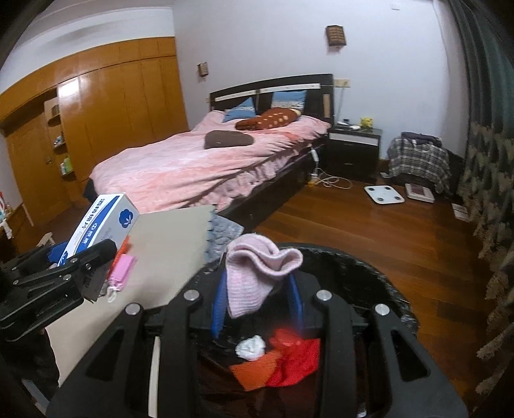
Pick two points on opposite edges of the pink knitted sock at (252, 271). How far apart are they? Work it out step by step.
True size ≈ 3.6 cm
Endpoints: (227, 247), (272, 290)
Size in pixels = sqrt((272 - 227)^2 + (290 - 247)^2) = 62 px
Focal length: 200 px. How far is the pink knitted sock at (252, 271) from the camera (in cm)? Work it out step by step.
Depth = focal length * true size / size in pixels = 200 * 3.6 / 62 = 11.6 cm
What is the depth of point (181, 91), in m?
3.038
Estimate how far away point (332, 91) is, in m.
1.660
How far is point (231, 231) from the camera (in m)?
0.623
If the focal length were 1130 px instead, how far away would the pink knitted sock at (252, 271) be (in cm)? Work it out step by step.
Depth = focal length * true size / size in pixels = 1130 * 3.6 / 62 = 65.6 cm
